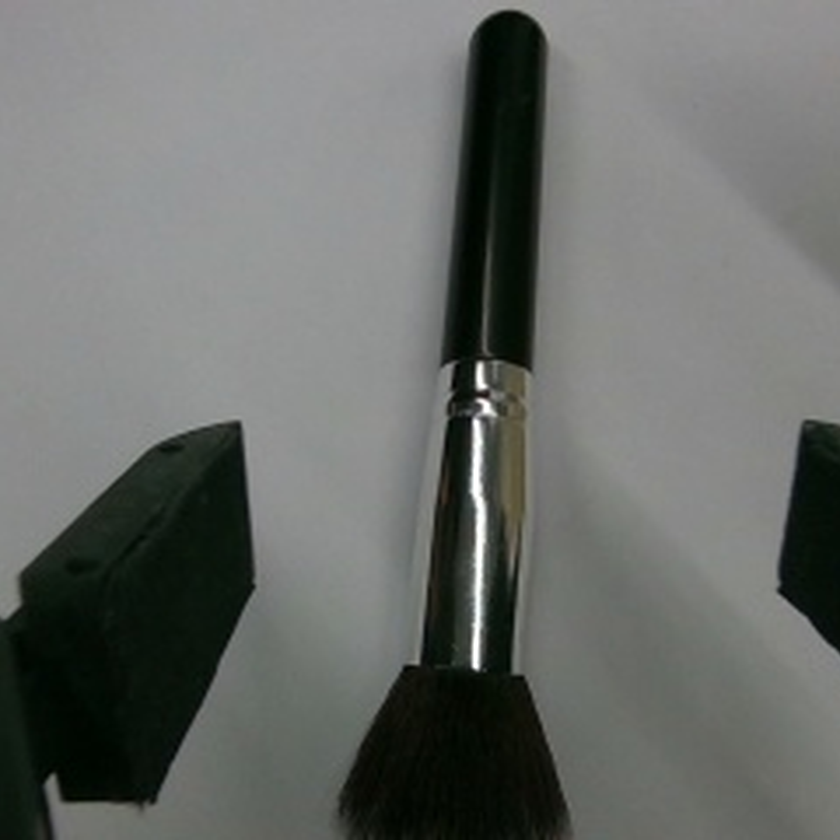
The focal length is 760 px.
**Question:** Viewing this photo on a small screen that starts at the top and scrolls down, which of the silver ferrule or the black handle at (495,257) comes into view first?
**Answer:** the black handle

**Question:** Looking from the bottom of the picture upward, is the black handle seen later than the silver ferrule?
**Answer:** yes

